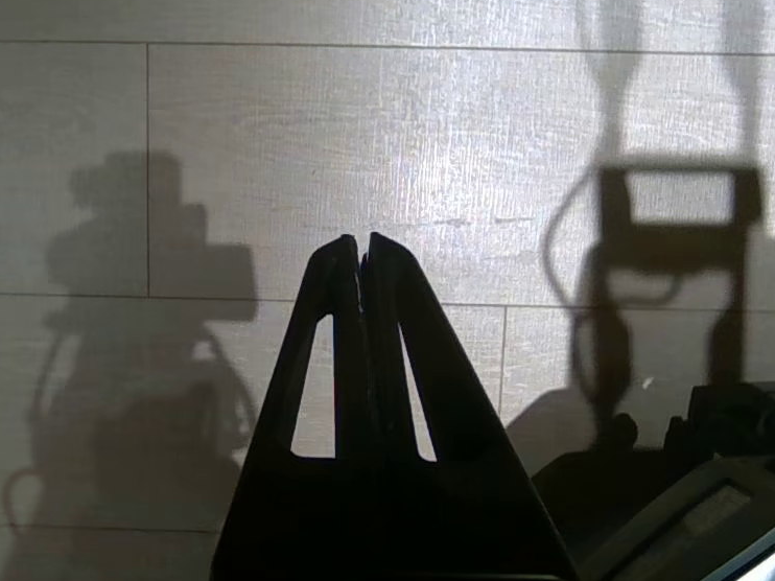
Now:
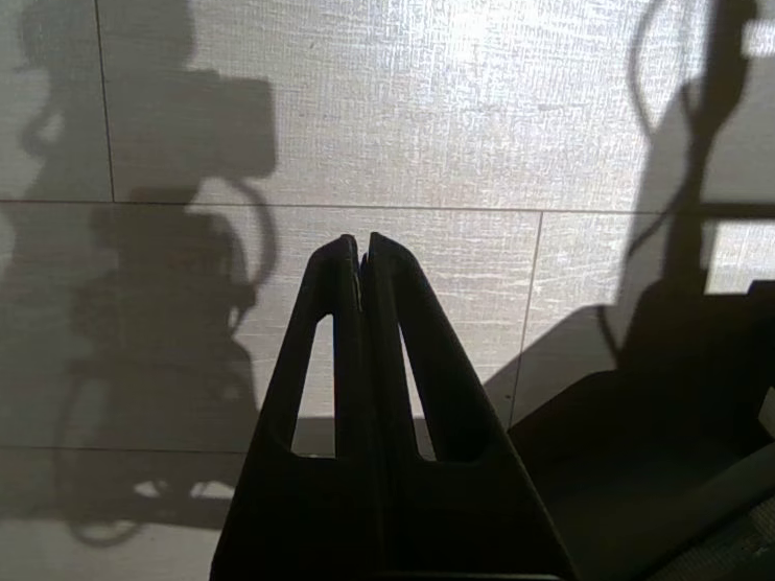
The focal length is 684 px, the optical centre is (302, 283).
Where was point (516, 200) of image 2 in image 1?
[483, 296]
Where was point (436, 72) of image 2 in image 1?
[412, 193]
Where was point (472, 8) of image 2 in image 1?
[437, 145]
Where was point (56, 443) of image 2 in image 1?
[78, 521]
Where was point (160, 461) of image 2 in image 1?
[174, 540]
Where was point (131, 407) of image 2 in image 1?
[149, 484]
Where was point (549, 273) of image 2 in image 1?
[517, 360]
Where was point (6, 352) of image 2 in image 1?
[43, 431]
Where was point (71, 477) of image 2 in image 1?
[88, 556]
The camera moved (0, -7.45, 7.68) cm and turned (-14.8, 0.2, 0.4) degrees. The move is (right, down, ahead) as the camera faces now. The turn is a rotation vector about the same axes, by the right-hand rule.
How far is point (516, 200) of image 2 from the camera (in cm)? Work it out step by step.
In image 1: (483, 296)
Lens distortion: small
Corrected for the turn = (483, 296) rotated by (14.8, -0.2, -0.4) degrees = (485, 115)
Parallax in y = 115 - 200 = -85 px
Pixels from centre = 115 - 283 = -168 px
Depth = (focal length * move down - pixels from centre * move ahead) / parallax = (684 * (-7.45) - (-168) * 7.68) / (-85) = (-5095.8 - (-1290.24)) / (-85) = -3805.56 / (-85) = 44.8 cm
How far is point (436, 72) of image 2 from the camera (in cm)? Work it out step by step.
In image 1: (412, 193)
Lens distortion: small
Corrected for the turn = (412, 193) rotated by (14.8, -0.2, -0.4) degrees = (416, 2)
Parallax in y = 2 - 72 = -70 px
Pixels from centre = 2 - 283 = -281 px
Depth = (focal length * move down - pixels from centre * move ahead) / parallax = (684 * (-7.45) - (-281) * 7.68) / (-70) = (-5095.8 - (-2158.08)) / (-70) = -2937.72 / (-70) = 42.0 cm
